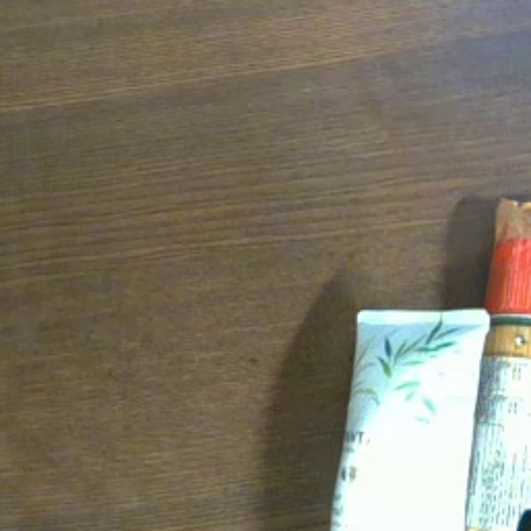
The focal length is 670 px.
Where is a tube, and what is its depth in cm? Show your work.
Location: (399, 498)
Edge pixels: (337, 490), (464, 504)
Apparent size = sqrt((464 - 337)**2 + (504 - 490)**2) = 128 px
True size ~ 5.6 cm
Distance = focal length * true size / apparent size = 670 * 5.6 / 128 = 29.3 cm
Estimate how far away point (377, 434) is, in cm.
30.1
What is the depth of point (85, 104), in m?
0.41
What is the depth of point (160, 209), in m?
0.38
